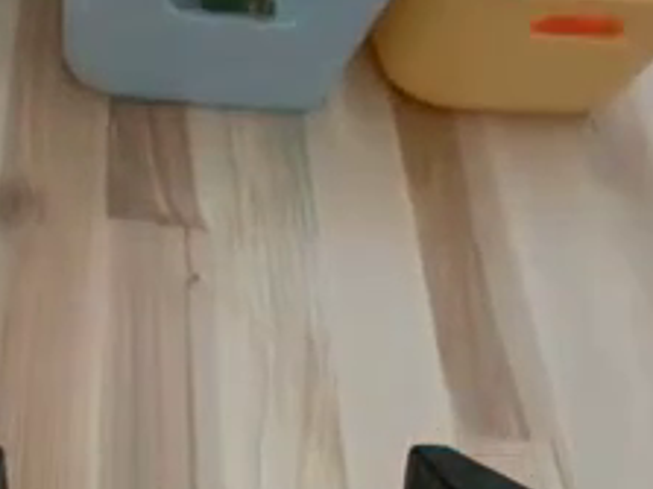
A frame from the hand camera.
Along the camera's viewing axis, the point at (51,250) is 35 centimeters out.
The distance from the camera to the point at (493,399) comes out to 37 centimeters.
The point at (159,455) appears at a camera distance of 31 centimeters.
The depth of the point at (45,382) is 32 centimeters.
